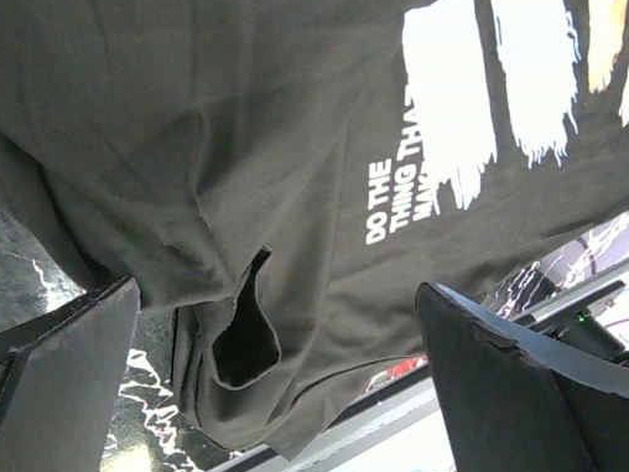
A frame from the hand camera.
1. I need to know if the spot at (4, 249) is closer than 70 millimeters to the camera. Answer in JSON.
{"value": false}
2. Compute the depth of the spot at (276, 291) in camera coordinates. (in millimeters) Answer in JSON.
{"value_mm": 265}
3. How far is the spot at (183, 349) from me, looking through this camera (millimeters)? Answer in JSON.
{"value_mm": 259}
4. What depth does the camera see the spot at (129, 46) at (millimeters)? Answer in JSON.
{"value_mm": 140}
